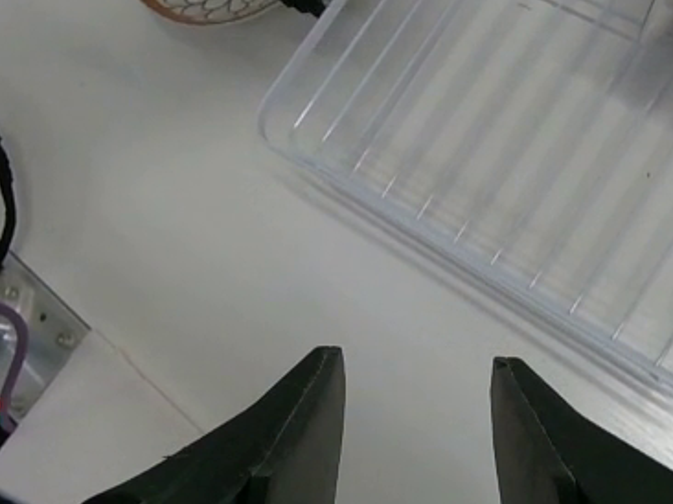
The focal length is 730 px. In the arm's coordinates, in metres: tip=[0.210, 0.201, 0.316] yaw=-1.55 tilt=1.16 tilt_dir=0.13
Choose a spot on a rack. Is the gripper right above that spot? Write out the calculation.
Rack: at (479, 92)
Spot straight below the gripper: (548, 445)
Error right in the picture ≈ -0.034 m
Error up in the picture ≈ 0.246 m
Picture right, in the arm's axes = (cos(yaw), sin(yaw)) = (cos(-1.55), sin(-1.55)) = (0.021, -1.000)
Picture up, in the arm's axes = (-sin(yaw), cos(yaw)) = (1.000, 0.021)
Move = error right × picture right + error up × picture up = -0.034 × (0.021, -1.000) + 0.246 × (1.000, 0.021) = (0.245, 0.039) m
Goal = tip + move = (0.210, 0.201) + (0.245, 0.039) = (0.455, 0.240) m
Length of the move = √(0.245² + 0.039²) = 0.248 m
Lined up (within 0.02 m)? 0.248 ≥ 0.02, so no
